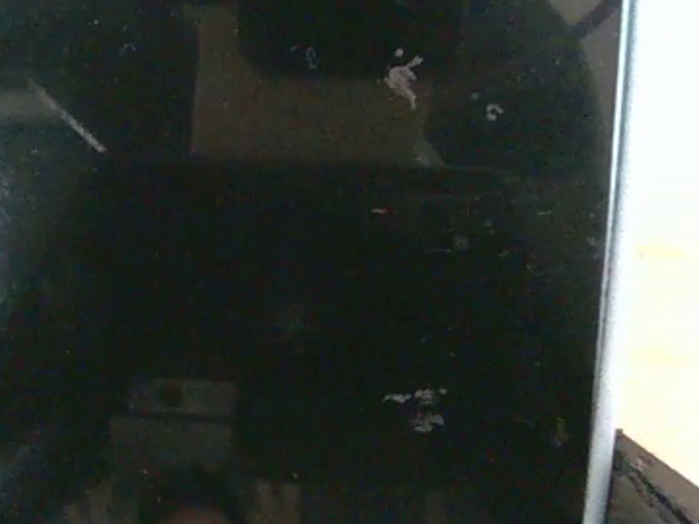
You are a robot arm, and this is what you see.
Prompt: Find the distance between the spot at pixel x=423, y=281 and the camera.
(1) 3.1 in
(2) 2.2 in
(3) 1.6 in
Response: (1)

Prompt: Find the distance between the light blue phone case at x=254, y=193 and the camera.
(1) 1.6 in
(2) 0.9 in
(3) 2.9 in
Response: (3)

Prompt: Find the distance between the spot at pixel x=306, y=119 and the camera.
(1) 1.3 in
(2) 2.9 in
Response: (2)

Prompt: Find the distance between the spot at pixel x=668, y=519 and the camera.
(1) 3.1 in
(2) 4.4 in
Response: (1)

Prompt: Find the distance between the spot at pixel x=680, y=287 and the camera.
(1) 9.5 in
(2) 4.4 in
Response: (2)

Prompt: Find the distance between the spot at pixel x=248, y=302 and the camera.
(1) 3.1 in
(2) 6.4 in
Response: (1)

